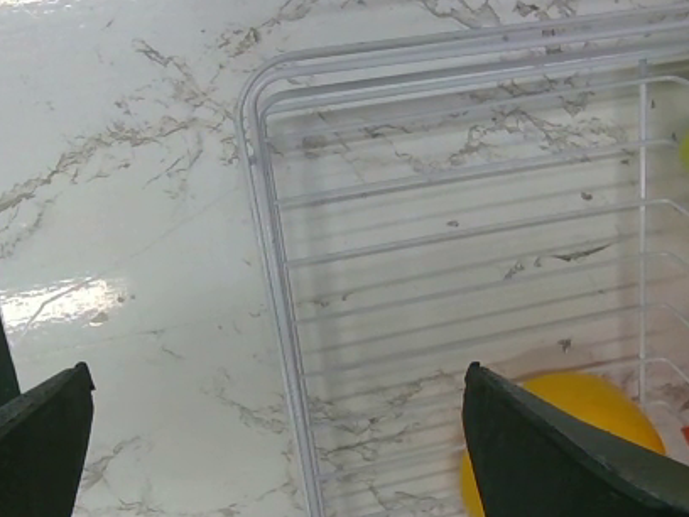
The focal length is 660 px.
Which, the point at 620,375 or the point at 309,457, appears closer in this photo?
the point at 309,457

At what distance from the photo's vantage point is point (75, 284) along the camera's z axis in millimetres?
318

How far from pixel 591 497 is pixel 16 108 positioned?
29.6 cm

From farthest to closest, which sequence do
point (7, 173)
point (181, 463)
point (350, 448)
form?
point (350, 448) → point (181, 463) → point (7, 173)

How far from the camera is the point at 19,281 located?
31.1cm

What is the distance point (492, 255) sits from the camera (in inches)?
14.58

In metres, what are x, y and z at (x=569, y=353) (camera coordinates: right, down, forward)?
(0.131, 0.056, 0.394)

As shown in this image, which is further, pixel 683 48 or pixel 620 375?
pixel 620 375

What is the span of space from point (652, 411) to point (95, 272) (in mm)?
339

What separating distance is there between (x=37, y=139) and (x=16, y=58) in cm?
3.7

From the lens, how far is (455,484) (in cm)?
39.2

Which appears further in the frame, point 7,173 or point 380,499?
point 380,499

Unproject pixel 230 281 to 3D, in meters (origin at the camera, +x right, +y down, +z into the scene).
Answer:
(-0.059, 0.012, 0.337)

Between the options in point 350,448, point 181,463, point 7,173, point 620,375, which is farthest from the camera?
point 620,375

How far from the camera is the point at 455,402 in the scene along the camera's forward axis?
15.04 inches

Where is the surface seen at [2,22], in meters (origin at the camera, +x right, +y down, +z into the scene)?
(-0.154, -0.106, 0.289)

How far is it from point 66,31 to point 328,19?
0.123m

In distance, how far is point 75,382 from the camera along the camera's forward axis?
0.444ft

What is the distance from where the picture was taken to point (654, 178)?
1.268 feet

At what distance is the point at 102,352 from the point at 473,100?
0.757 ft

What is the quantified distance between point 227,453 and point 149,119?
0.181 metres

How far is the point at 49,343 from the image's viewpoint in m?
0.320

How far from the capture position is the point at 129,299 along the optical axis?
1.068 feet
